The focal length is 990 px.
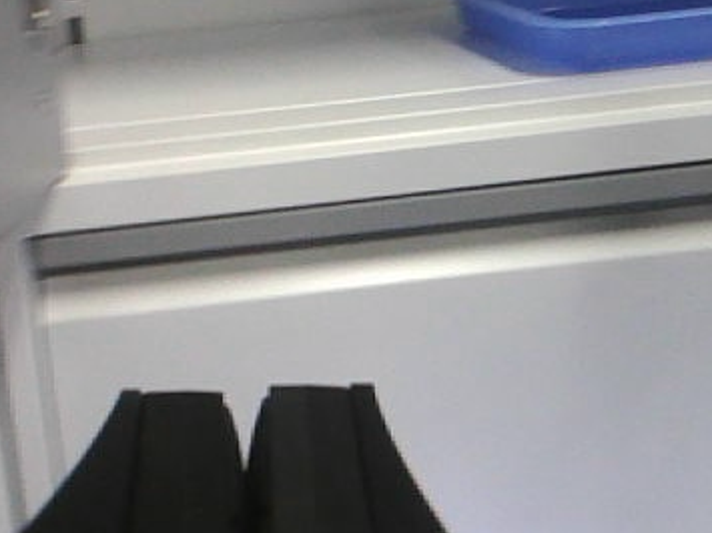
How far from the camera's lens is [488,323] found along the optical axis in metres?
0.534

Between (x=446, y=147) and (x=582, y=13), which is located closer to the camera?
(x=446, y=147)

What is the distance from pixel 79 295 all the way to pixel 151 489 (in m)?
0.416

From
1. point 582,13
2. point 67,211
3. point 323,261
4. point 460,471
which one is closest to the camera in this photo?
point 67,211

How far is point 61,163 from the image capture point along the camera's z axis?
48.0 cm

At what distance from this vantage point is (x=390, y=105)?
0.556m

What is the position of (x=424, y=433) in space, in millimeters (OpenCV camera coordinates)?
(36, 90, 547)

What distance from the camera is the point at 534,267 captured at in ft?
1.739

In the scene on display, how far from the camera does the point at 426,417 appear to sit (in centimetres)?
54.5

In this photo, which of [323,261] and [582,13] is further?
[582,13]

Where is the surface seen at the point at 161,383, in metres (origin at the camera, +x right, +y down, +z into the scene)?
(-0.099, 0.060, 0.502)

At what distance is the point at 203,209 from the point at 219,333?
65 millimetres

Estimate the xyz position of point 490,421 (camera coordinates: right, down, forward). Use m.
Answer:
(0.071, 0.083, 0.554)

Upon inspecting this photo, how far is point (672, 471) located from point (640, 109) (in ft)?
0.684

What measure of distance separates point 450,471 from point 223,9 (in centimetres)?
51.1

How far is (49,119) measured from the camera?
460 mm

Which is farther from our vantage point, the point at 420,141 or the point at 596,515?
the point at 596,515

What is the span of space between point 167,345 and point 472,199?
174 millimetres

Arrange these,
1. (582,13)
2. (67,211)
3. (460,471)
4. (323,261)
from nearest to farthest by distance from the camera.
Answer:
(67,211) < (323,261) < (460,471) < (582,13)

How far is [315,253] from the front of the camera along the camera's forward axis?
1.691 ft

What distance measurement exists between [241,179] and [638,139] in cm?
20.4

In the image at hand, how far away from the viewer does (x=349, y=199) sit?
0.507 meters

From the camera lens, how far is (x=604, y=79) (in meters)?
0.584
